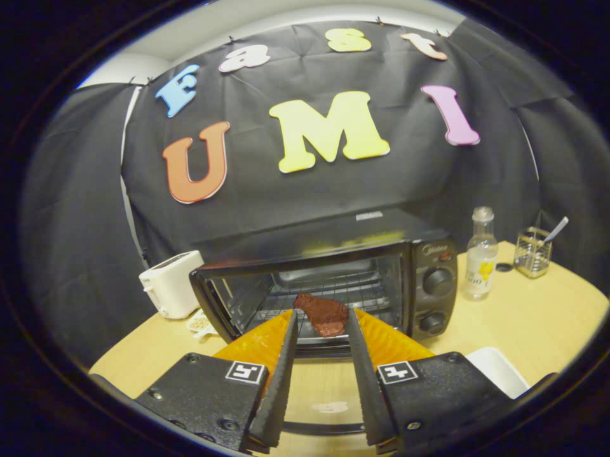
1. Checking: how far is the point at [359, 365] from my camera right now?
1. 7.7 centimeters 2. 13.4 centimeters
1
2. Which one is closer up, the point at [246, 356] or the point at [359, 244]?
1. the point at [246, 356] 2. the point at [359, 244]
1
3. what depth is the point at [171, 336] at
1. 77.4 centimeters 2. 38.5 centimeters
2
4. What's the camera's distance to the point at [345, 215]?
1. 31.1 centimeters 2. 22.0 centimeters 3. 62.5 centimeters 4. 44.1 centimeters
3
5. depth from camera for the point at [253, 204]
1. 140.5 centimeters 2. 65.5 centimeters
2
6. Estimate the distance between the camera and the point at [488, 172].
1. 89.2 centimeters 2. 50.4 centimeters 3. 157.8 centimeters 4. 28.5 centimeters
2
